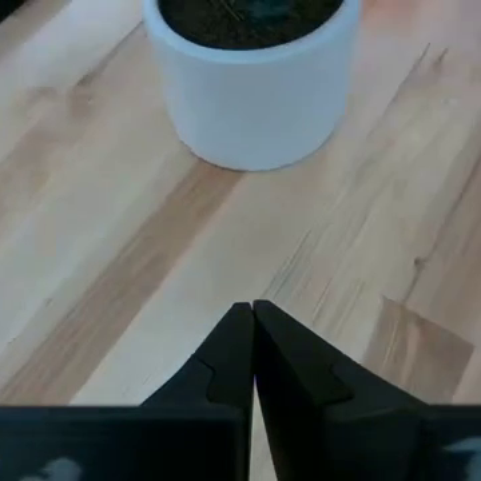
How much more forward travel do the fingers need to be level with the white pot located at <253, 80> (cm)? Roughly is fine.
9
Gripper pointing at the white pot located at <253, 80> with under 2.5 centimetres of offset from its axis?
No
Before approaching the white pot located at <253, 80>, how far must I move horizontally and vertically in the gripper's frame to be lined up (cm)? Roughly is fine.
right by 1 / up by 6
